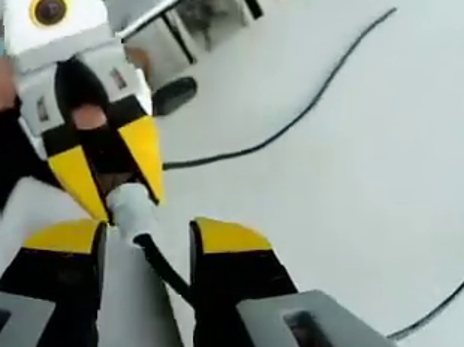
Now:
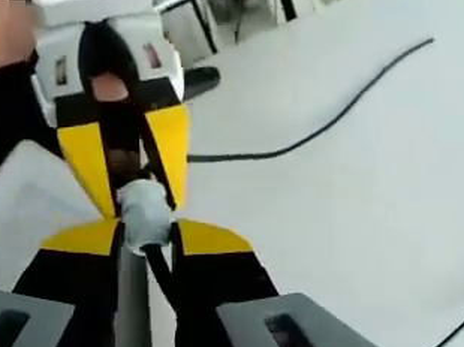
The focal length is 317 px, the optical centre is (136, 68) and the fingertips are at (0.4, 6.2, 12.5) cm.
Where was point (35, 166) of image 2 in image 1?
[35, 199]
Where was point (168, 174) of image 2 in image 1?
[147, 175]
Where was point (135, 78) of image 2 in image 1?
[106, 102]
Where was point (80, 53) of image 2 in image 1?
[56, 90]
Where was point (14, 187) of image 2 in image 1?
[19, 221]
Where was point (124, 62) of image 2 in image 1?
[96, 90]
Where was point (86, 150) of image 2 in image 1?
[74, 171]
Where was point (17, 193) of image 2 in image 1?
[23, 226]
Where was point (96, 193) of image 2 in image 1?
[91, 206]
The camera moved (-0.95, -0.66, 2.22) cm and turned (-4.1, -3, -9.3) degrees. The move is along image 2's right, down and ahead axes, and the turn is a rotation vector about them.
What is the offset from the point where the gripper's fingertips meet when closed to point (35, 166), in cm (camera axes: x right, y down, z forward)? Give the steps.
Same point in image 1: (35, 199)
Lens distortion: too large to triangulate
Depth ≈ 35.1 cm
Right of the camera ≈ -12.0 cm
Down from the camera ≈ 11.7 cm
Offset = (right, down, depth) − fingertips = (-12.0, 11.7, 35.1) − (0.4, 6.2, 12.5) = (-12.4, 5.5, 22.6) cm
Between the fingers? no
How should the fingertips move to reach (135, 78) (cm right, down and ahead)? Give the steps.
Same point in image 1: (106, 102)
Lens distortion: small
Corrected for the turn = (106, 102) rotated by (4.1, 3, 9.3) degrees = (119, 75)
Disparity in x = 119 − 135 = -16 px
Pixels from centre = 119 − 136 = -17 px
Depth = (focal length × move right − pixels from centre × move ahead) ÷ disparity = (317 × (-0.95) − (-17) × 2.22) ÷ (-16) = (-301.15 − (-37.74)) ÷ (-16) = -263.41 ÷ (-16) = 16.5 cm
Right of the camera = (x − centre x) × depth ÷ focal length = (135 − 136) × 16.5 ÷ 317 = -0.1 cm
Down from the camera = (y − centre y) × depth ÷ focal length = (78 − 68) × 16.5 ÷ 317 = 0.5 cm
Offset = (right, down, depth) − fingertips = (-0.1, 0.5, 16.5) − (0.4, 6.2, 12.5) = (-0.5, -5.7, 4.0) cm
Between the fingers? no
